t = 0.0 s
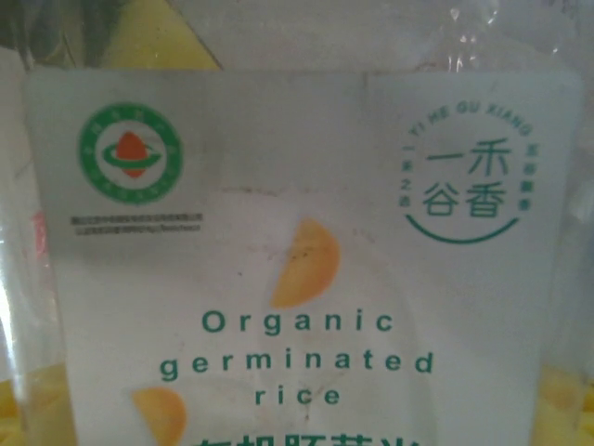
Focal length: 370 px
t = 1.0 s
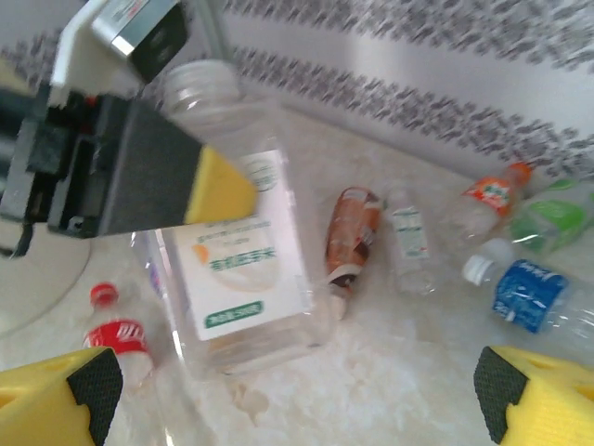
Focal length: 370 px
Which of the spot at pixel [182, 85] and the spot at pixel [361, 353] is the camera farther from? The spot at pixel [361, 353], it's more distant.
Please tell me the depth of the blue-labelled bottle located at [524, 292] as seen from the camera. The blue-labelled bottle located at [524, 292] sits about 13.4 inches away.
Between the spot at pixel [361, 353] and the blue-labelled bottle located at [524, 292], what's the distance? Straight line: 6.6 inches.
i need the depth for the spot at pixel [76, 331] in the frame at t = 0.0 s It's roughly 8.5 inches from the lens.
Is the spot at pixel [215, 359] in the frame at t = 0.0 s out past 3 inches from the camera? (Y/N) Y
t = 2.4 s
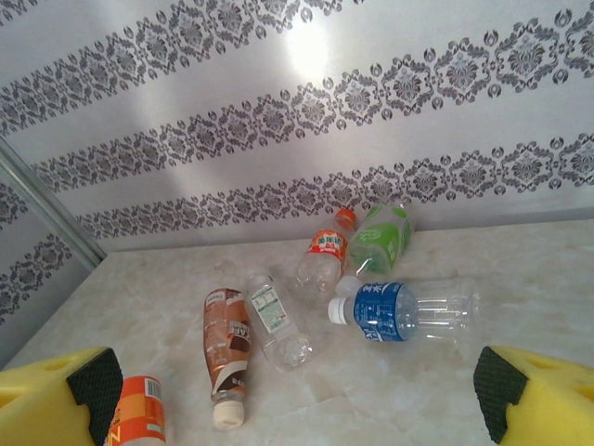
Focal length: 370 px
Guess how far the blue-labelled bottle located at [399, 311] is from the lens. I'd estimate 14.4 inches.
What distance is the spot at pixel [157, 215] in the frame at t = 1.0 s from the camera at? Roughly 6.1 inches.
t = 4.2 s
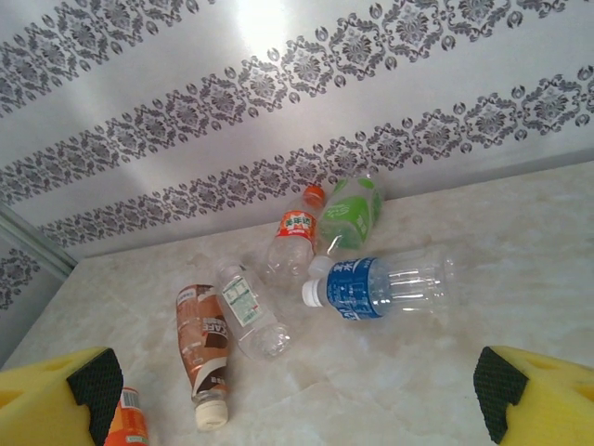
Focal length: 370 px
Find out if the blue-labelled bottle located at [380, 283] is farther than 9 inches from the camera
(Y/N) Y
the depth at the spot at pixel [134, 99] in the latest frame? That's 19.3 inches.
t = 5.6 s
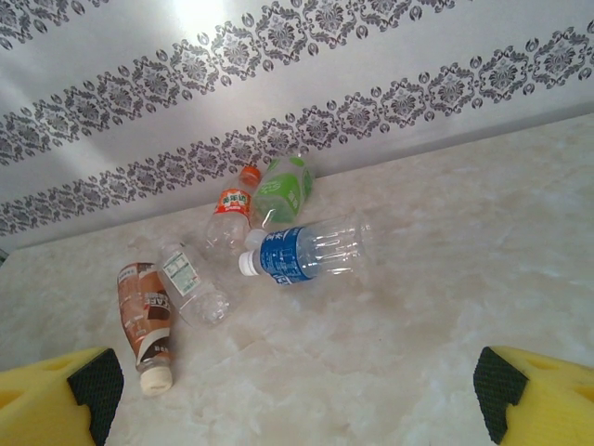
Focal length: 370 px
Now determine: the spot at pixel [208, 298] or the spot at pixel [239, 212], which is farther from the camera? My answer is the spot at pixel [239, 212].
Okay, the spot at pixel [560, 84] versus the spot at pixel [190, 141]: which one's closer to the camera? Should be the spot at pixel [560, 84].
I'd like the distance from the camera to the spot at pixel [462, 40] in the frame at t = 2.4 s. Close to 14.7 inches.
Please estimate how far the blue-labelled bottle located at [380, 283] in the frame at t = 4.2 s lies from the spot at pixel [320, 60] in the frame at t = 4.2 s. roughly 10.0 inches
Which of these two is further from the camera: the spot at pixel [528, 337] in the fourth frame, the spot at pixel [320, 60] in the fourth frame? the spot at pixel [320, 60] in the fourth frame
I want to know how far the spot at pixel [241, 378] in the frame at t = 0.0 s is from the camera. 8.4 inches or so.
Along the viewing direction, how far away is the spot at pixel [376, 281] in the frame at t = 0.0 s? Maybe 9.1 inches.
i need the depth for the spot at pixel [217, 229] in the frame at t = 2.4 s Roughly 26.9 inches from the viewpoint.
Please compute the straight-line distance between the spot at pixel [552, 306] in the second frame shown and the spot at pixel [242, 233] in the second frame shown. Just about 11.8 inches.
